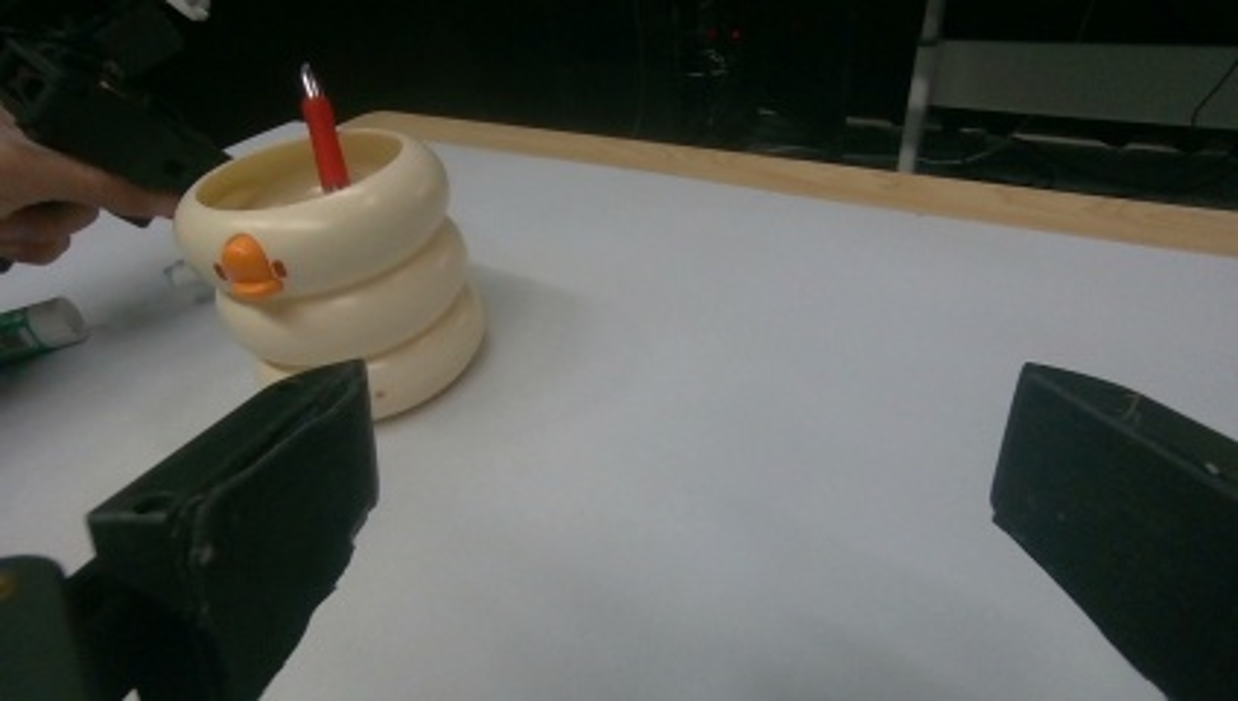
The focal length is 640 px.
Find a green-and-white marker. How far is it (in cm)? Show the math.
Position in the image: (36, 331)
Edges: (32, 303), (45, 351)
Apparent size = sqrt((45 - 32)^2 + (351 - 303)^2) = 50 px
Physical size ≈ 2.6 cm
Distance from the camera = focal length * physical size / apparent size = 640 * 2.6 / 50 = 33.3 cm
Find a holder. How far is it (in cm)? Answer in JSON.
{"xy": [337, 276], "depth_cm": 22.4}
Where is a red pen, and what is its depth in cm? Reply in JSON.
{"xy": [322, 138], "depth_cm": 26.6}
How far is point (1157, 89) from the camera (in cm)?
127.9
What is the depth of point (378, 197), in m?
0.226
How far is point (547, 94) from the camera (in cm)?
162.3
